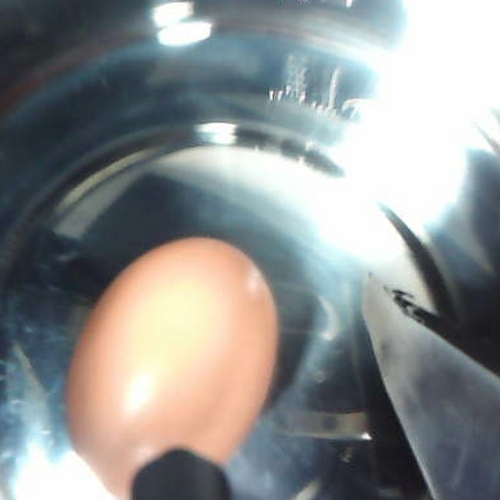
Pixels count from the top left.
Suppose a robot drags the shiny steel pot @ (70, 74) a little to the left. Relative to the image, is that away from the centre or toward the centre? Away from the centre.
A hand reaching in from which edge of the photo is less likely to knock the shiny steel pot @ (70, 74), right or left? Right.
